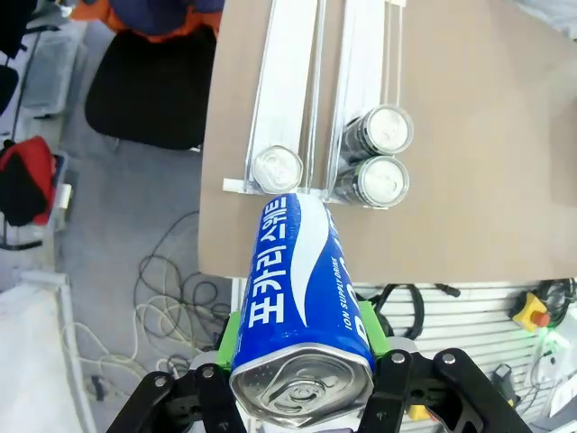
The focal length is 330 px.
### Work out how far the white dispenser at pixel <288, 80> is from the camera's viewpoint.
Roughly 45.9 cm

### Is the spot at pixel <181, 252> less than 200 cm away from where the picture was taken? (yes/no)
Yes

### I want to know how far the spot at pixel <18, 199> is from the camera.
Roughly 102.5 cm

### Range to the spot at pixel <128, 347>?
Roughly 136.6 cm

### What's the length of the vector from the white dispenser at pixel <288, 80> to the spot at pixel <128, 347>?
Roughly 144.4 cm

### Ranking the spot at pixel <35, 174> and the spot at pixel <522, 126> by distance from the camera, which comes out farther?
The spot at pixel <35, 174>

